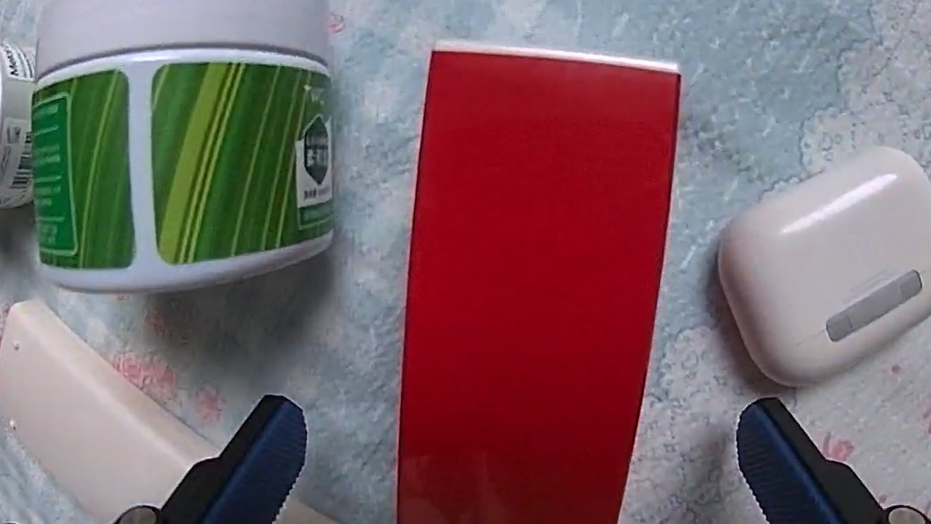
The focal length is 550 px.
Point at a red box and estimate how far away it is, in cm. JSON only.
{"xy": [534, 329], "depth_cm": 8.8}
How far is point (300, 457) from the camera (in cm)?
10.8
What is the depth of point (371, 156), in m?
0.127
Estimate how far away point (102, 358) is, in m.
0.140
